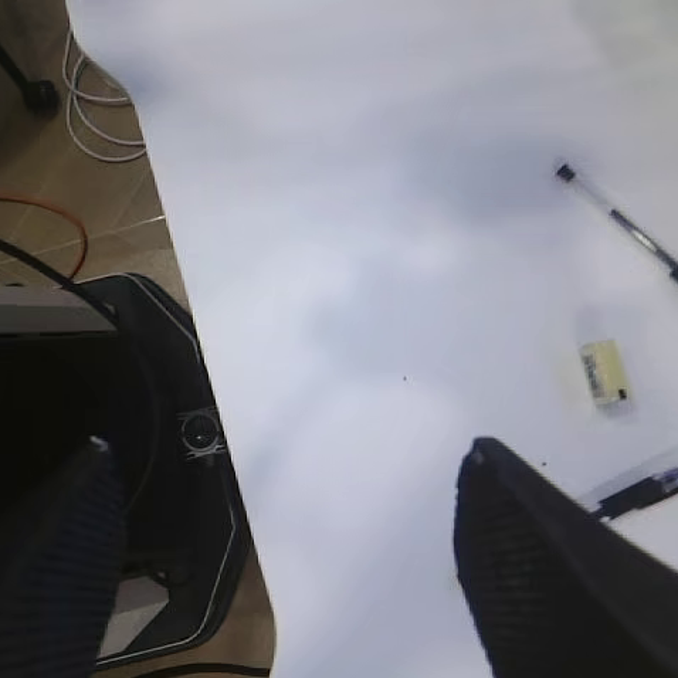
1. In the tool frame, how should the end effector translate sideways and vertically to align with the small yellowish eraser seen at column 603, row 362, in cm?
Right by 16.6 cm / down by 9.7 cm
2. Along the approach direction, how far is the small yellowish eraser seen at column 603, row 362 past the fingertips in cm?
21.1 cm
